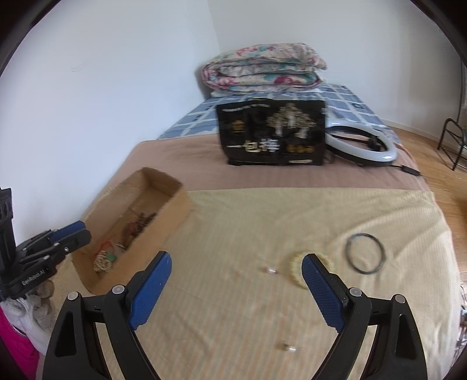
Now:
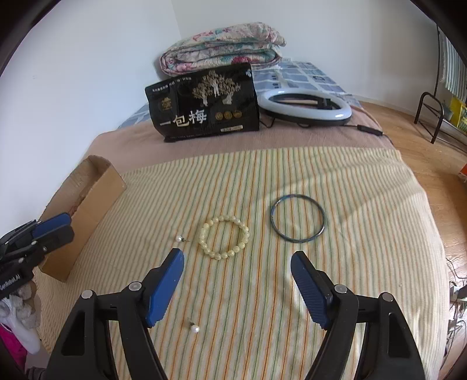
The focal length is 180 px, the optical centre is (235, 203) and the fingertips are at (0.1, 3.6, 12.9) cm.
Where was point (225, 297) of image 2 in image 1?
[315, 320]
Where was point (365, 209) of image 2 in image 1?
[410, 246]
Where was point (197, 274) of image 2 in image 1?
[291, 302]
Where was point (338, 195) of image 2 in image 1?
[392, 234]
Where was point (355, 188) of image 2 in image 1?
[404, 228]
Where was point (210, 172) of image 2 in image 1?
[290, 206]
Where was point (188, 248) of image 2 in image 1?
[281, 280]
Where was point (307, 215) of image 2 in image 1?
[372, 251]
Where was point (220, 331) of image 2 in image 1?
[310, 349]
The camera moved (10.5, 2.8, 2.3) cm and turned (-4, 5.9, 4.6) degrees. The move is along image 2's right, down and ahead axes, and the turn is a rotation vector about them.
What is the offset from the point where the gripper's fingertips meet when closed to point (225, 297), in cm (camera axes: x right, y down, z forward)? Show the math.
Same point in image 1: (315, 320)
Lens distortion: too large to triangulate
Depth by eye ≈ 17.2 cm
Right of the camera ≈ -1.1 cm
Down from the camera ≈ 10.0 cm
From the fingertips = (right, down, depth) - fingertips = (-1.1, 10.0, 17.2) - (0.1, 3.6, 12.9) = (-1.2, 6.4, 4.3) cm
If I closed now, would that point be between the fingertips? no
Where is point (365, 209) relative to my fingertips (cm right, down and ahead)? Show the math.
Same point in image 1: (410, 246)
Lens distortion: too large to triangulate
Depth by eye ≈ 19.9 cm
Right of the camera ≈ 17.8 cm
Down from the camera ≈ 0.8 cm
From the fingertips = (right, down, depth) - fingertips = (17.8, 0.8, 19.9) - (0.1, 3.6, 12.9) = (17.7, -2.8, 7.0) cm
If I closed now, would that point be between the fingertips? no
